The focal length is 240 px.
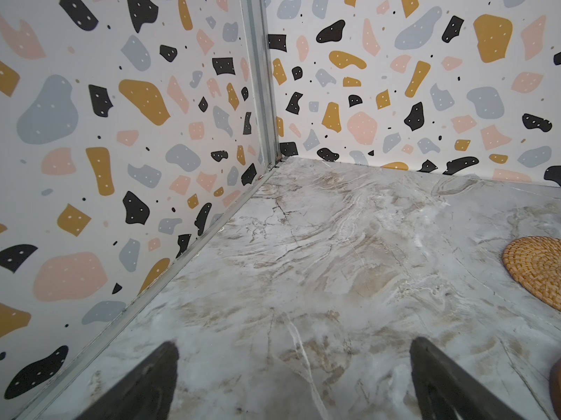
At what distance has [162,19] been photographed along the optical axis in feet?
1.024

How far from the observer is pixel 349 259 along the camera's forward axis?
274 millimetres

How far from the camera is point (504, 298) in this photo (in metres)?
0.210

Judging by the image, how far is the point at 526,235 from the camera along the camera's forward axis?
27.2 cm

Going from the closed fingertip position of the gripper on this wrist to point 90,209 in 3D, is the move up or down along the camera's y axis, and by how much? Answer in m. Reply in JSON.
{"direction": "up", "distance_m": 0.055}

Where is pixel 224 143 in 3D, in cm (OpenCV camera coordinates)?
(-10.1, -11.2, 44.3)

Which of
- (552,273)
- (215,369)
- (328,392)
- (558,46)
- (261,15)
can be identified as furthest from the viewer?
(261,15)

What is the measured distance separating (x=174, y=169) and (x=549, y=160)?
0.589 metres

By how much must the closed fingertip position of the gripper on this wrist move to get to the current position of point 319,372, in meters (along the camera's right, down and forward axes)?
(0.028, 0.068, 0.092)

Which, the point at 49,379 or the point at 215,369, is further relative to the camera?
the point at 49,379

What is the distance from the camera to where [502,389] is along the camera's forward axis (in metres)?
0.157

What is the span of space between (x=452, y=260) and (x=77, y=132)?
1.364ft

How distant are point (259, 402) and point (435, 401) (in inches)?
5.60

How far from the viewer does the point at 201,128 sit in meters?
0.390

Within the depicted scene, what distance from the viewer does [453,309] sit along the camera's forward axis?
208 mm

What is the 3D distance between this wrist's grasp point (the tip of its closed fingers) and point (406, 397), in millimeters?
135

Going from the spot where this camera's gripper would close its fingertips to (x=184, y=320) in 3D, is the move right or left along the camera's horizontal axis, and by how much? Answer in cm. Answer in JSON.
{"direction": "left", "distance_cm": 10.0}

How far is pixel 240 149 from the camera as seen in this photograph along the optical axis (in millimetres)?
487

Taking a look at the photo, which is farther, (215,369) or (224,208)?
(224,208)

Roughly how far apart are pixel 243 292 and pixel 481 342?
0.724 feet

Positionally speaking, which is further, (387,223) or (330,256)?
(387,223)

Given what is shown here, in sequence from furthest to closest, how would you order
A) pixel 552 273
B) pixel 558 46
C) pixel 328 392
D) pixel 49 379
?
pixel 558 46
pixel 49 379
pixel 552 273
pixel 328 392

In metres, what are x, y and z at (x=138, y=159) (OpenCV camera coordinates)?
(-0.176, -0.058, 0.308)

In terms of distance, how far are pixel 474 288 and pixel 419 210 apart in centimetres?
13.2

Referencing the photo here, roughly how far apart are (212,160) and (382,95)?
32.1 centimetres

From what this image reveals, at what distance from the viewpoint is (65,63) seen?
9.34 inches

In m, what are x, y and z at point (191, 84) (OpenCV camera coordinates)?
(-0.130, -0.171, 0.362)
